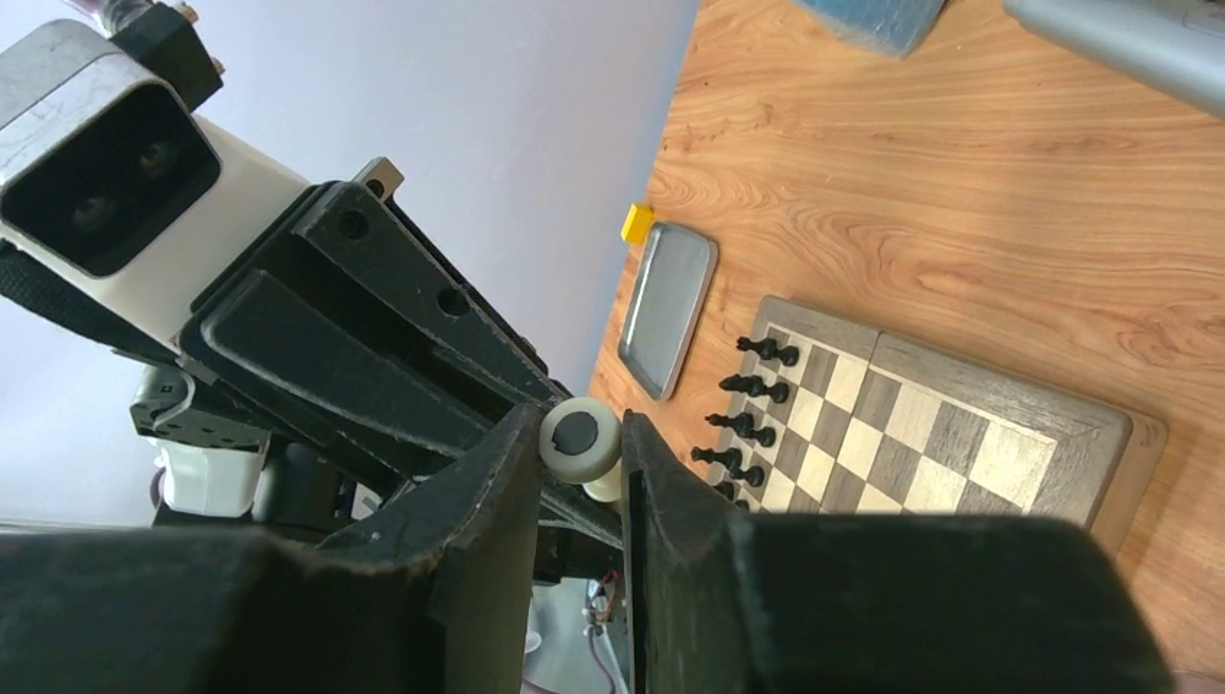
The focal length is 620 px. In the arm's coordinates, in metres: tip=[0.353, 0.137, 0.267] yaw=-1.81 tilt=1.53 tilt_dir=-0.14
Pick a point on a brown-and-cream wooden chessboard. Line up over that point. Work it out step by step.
Brown-and-cream wooden chessboard: at (920, 433)
Going straight down, the gripper lands at: (1204, 539)
Offset right in the image ≈ -0.086 m
Offset up in the image ≈ 0.077 m
Image right, in the arm's axes = (cos(yaw), sin(yaw)) = (cos(-1.81), sin(-1.81)) = (-0.237, -0.972)
Image up, in the arm's axes = (-sin(yaw), cos(yaw)) = (0.972, -0.237)
Move = offset right × image right + offset up × image up = -0.086 × (-0.237, -0.972) + 0.077 × (0.972, -0.237) = (0.095, 0.065) m
Goal = tip + move = (0.353, 0.137) + (0.095, 0.065) = (0.448, 0.202) m
Length of the move = √(0.095² + 0.065²) = 0.115 m
Lined up to begin with (within 0.02 m)? 0.115 ≥ 0.02, so no
